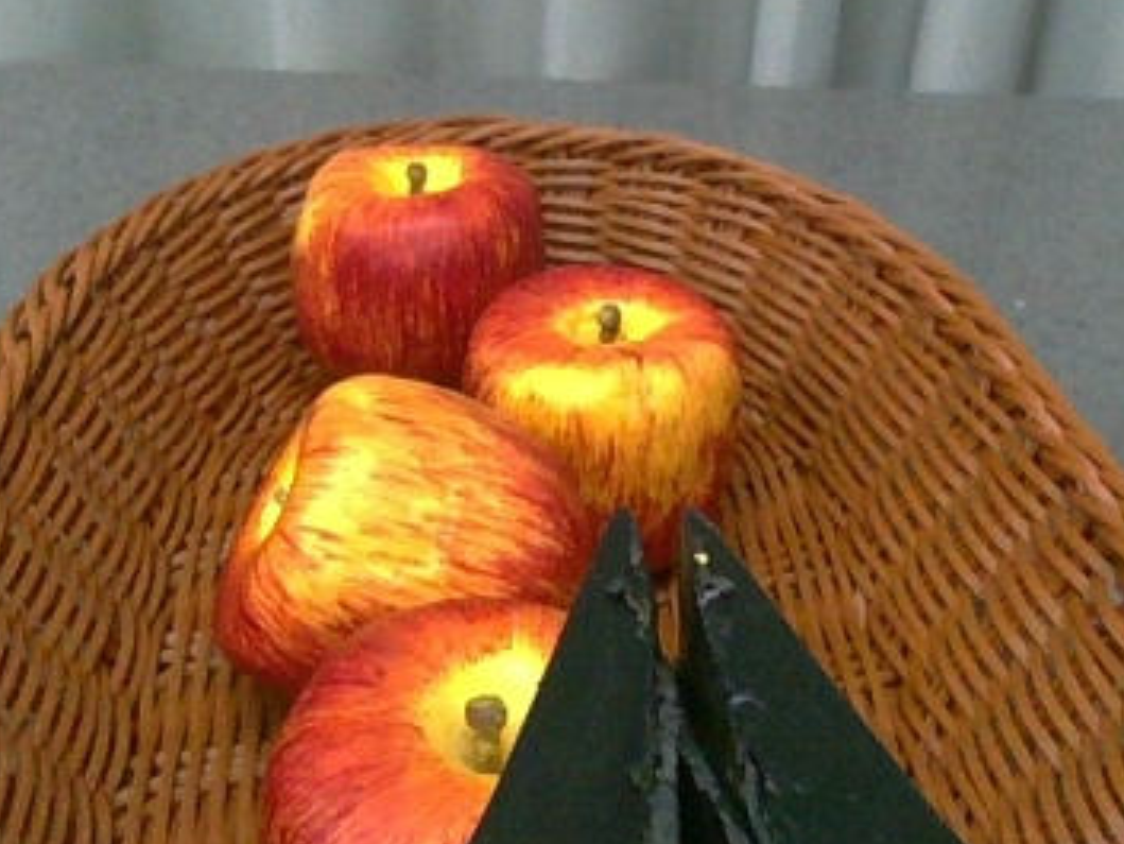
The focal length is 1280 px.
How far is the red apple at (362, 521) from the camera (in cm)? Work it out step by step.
True span ~ 6.6 cm
Edges: (227, 565), (557, 458)
Span in pixels = sqrt((557 - 227)**2 + (565 - 458)**2) = 347 px
Distance from the camera = focal length * true span / span in pixels = 1280 * 6.6 / 347 = 24.3 cm
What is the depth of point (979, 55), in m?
0.638
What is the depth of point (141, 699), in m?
0.271
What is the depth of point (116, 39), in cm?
66.1
